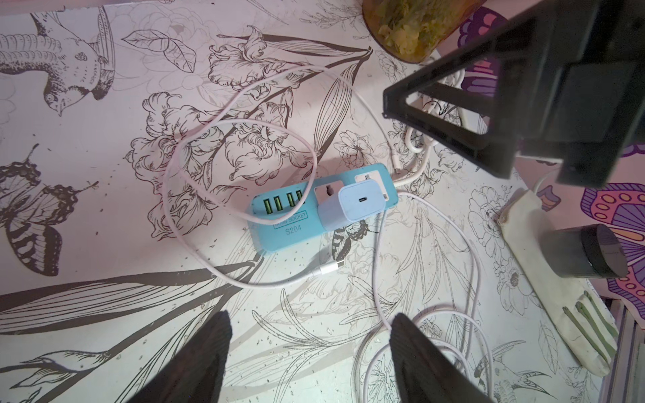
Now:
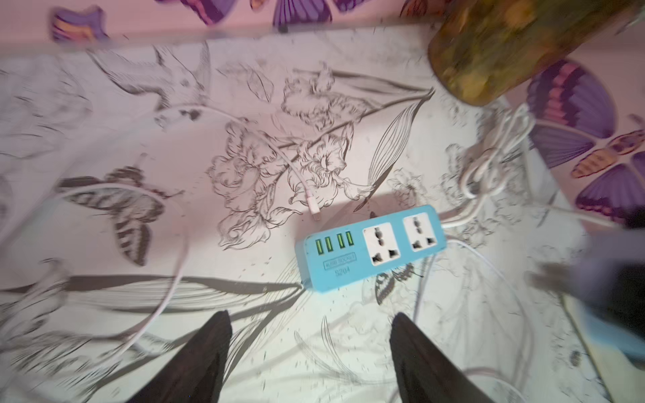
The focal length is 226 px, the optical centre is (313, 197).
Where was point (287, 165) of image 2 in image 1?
[223, 140]
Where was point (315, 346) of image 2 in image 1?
[276, 320]
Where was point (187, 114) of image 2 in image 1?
[90, 93]
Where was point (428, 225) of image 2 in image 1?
[379, 182]
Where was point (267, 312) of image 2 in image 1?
[219, 297]
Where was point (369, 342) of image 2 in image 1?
[331, 304]
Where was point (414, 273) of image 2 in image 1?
[369, 230]
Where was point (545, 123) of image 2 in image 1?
[473, 75]
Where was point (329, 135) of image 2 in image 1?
[266, 103]
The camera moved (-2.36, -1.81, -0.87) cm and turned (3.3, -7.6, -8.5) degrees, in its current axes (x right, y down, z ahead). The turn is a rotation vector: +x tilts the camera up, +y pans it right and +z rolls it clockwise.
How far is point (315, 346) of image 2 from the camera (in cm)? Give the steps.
Same point in image 1: (276, 320)
Lens distortion: small, but non-square pixels can throw off triangulation
Depth: about 20.7 cm
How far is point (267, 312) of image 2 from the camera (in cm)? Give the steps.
Same point in image 1: (219, 297)
Lens distortion: small, but non-square pixels can throw off triangulation
Depth: about 20.2 cm
